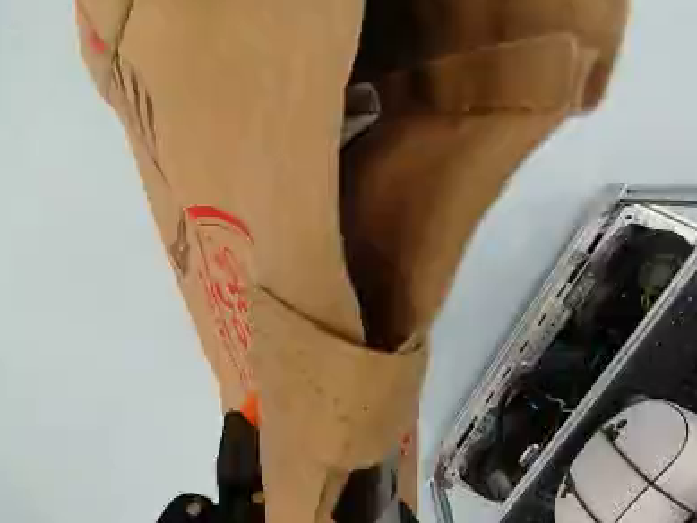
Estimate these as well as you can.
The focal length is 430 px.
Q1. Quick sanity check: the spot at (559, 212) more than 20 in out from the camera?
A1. Yes

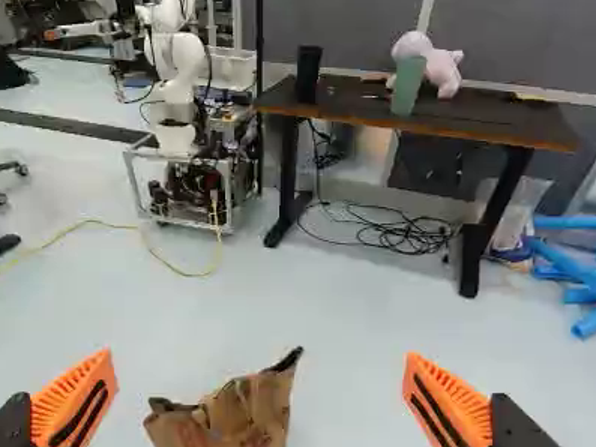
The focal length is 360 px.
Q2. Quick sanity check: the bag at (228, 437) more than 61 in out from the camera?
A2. No

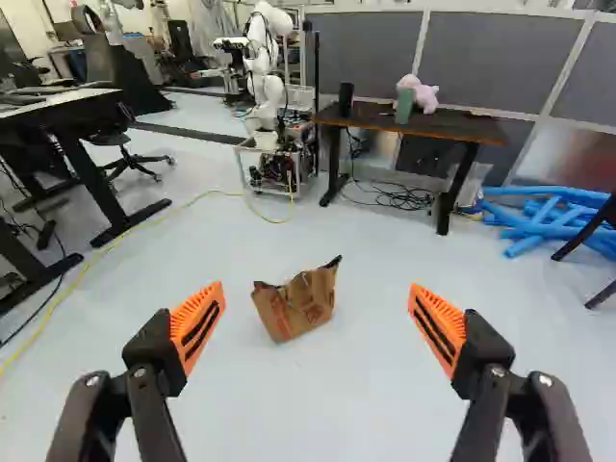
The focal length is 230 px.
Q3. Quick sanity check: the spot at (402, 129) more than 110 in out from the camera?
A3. No

